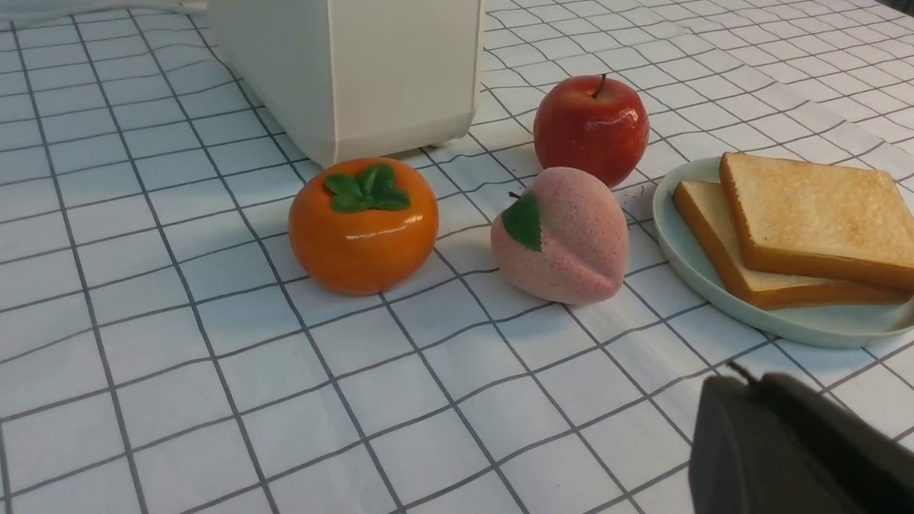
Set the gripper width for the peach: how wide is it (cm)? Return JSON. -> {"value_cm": 7.6}
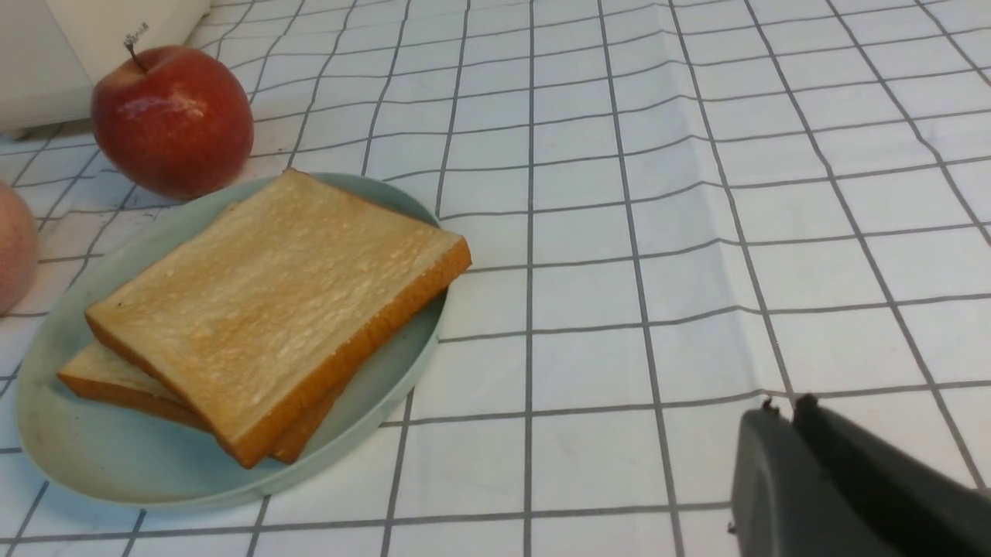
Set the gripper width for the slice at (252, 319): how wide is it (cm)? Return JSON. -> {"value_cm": 11.1}
